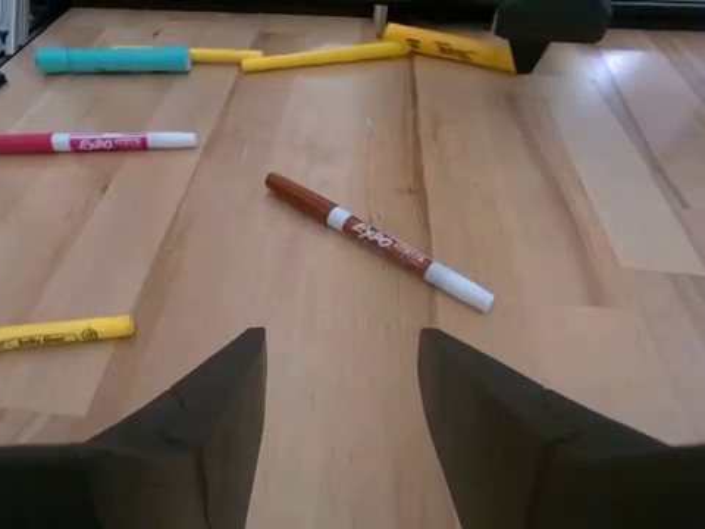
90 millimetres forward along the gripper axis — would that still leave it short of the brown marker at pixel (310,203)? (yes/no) Yes.
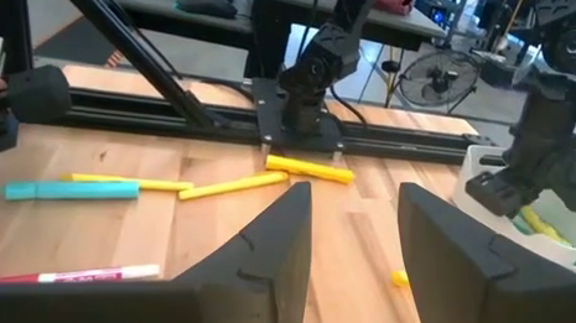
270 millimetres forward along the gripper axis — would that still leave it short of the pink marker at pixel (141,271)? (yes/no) No.
